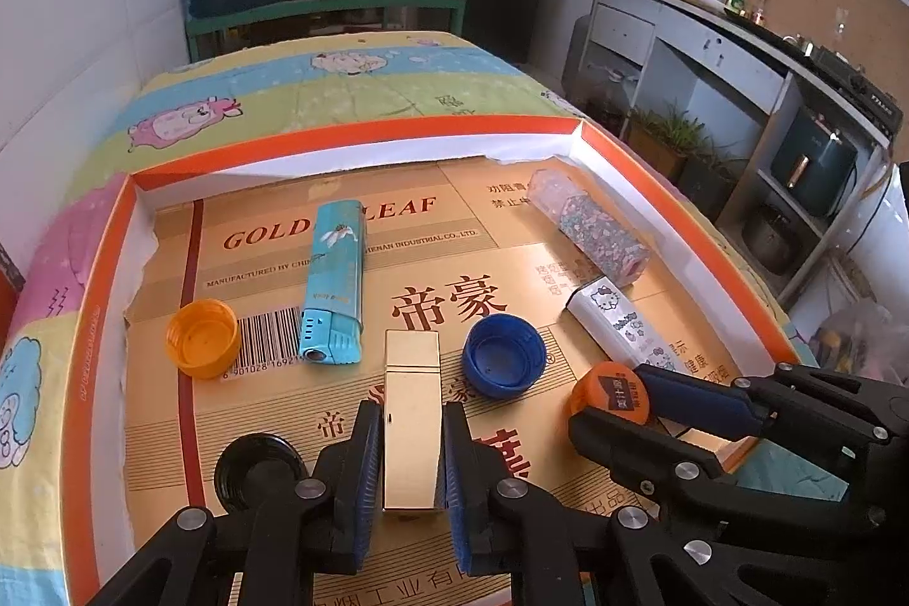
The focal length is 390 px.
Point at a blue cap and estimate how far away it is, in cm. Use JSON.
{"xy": [503, 356], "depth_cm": 14.3}
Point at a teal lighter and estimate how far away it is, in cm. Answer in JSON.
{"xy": [334, 283], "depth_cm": 14.9}
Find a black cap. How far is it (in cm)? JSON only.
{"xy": [258, 470], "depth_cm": 10.6}
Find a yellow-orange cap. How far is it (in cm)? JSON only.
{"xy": [203, 336], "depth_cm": 13.4}
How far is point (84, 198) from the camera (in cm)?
21.3
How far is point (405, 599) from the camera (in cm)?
9.5
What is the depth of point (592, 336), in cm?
15.7
